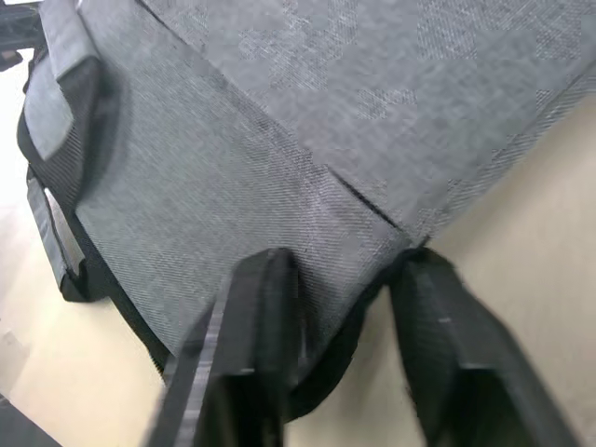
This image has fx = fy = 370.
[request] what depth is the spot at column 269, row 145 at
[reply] Estimated at 10.1 cm.
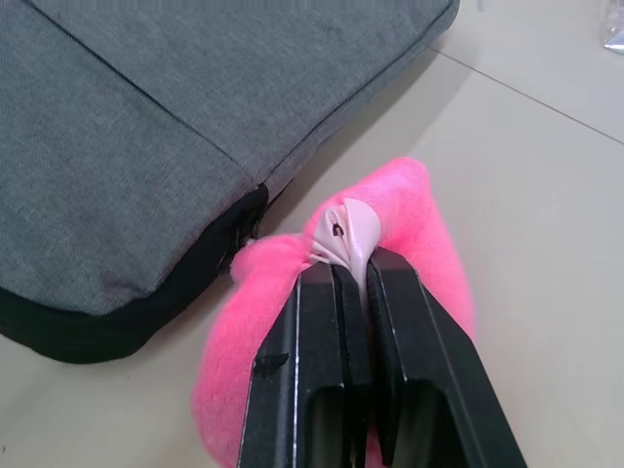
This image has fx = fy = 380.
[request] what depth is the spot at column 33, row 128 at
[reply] Estimated at 12.8 cm.
